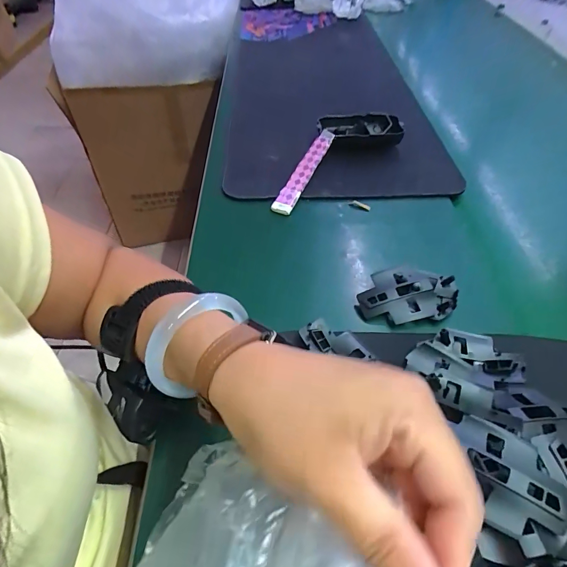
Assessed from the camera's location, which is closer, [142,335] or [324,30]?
[142,335]

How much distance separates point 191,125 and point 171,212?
405 mm

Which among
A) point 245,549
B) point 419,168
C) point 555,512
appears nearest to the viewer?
point 245,549

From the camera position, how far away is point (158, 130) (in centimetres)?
102.0

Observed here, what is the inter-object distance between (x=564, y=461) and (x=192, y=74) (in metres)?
0.878

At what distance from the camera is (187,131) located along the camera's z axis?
3.271 ft

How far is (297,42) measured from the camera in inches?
27.56

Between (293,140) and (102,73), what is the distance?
1.844ft

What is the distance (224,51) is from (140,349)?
2.864 ft

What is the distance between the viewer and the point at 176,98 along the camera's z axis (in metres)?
0.898

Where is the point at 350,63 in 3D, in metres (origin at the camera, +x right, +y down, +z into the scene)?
(0.143, -0.467, 0.790)

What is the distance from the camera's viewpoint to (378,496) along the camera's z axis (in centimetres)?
12.7

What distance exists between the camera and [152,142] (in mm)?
1065

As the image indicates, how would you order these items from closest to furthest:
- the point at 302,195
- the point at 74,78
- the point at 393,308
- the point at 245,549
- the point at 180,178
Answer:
the point at 245,549 < the point at 393,308 < the point at 302,195 < the point at 74,78 < the point at 180,178

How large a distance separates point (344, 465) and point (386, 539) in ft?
0.087

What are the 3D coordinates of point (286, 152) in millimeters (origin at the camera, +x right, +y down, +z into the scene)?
(12, -442, 1254)

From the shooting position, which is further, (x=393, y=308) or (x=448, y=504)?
(x=393, y=308)

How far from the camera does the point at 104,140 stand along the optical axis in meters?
1.103

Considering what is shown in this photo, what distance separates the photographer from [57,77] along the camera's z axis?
38.72 inches

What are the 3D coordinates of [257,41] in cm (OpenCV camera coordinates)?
(-5.5, -51.0, 78.8)

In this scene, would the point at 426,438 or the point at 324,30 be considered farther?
the point at 324,30

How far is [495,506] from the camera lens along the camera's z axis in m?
0.205

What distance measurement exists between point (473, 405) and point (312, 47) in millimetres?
702
